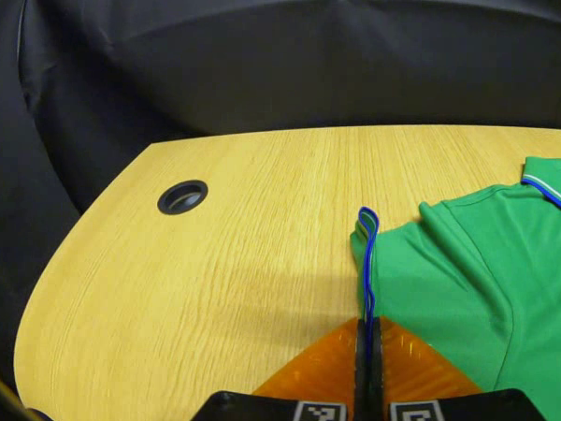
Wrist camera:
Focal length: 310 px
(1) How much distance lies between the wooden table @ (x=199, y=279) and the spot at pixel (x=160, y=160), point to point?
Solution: Around 8.6 inches.
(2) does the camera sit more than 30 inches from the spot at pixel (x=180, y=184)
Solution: no
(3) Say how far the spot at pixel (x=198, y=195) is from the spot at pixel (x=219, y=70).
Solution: Approximately 6.8 inches.
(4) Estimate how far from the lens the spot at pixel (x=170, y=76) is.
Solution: That's 12.9 inches.
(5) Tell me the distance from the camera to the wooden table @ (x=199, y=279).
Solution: Estimated at 7.3 inches.
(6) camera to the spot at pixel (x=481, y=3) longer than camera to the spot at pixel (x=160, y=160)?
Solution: no
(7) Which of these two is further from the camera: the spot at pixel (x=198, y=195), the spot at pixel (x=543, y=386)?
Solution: The spot at pixel (x=198, y=195), it's more distant.
